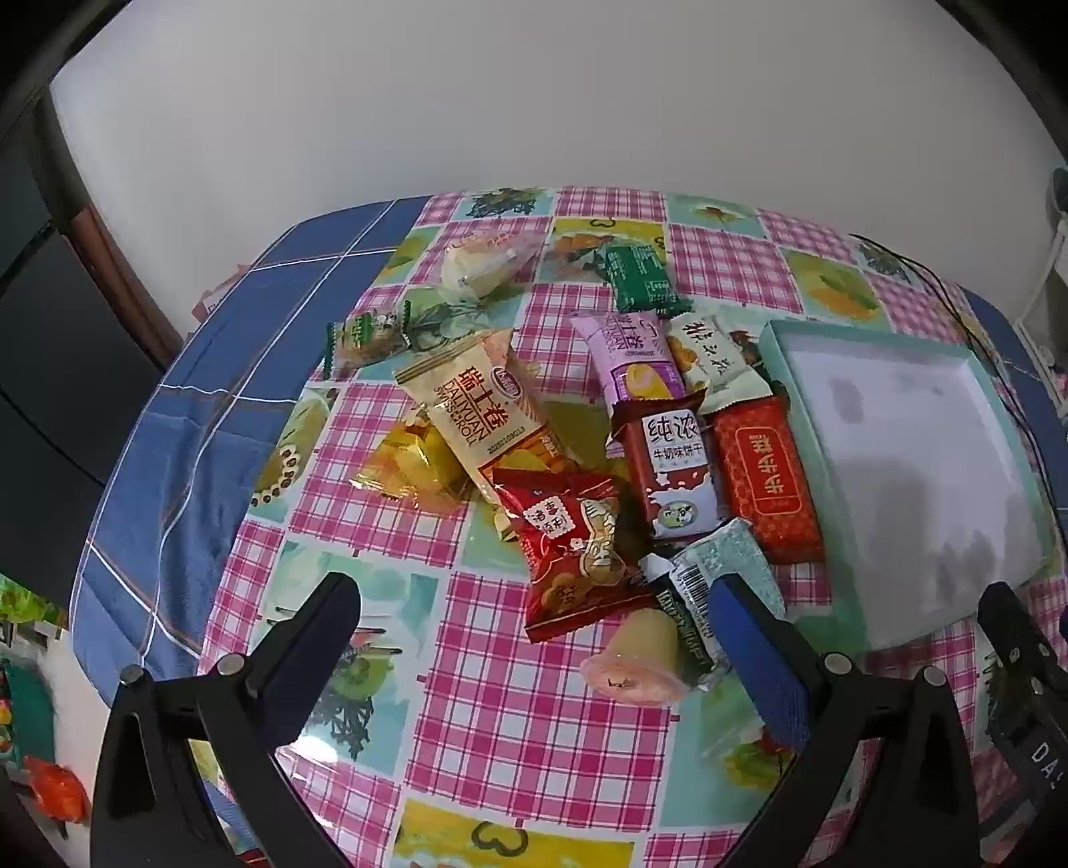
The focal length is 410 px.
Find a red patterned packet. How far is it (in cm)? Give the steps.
Pixel: (565, 517)
Endpoints: (543, 471), (592, 622)
Span in the image = √((592 - 543)² + (622 - 471)²) = 159 px
True span ≈ 7.3 cm
Distance from the camera = focal length · true span / span in the image = 410 · 7.3 / 159 = 18.8 cm
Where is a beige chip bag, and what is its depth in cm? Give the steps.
Pixel: (480, 399)
Endpoints: (444, 438), (536, 395)
Span in the image = √((536 - 444)² + (438 - 395)²) = 102 px
True span ≈ 5.0 cm
Distance from the camera = focal length · true span / span in the image = 410 · 5.0 / 102 = 20.1 cm
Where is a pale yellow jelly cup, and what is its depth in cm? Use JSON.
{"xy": [635, 670], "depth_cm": 14.7}
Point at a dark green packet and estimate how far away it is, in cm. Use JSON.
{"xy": [639, 282], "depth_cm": 28.6}
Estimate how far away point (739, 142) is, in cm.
33.5
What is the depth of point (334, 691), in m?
0.179
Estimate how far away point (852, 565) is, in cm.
16.2
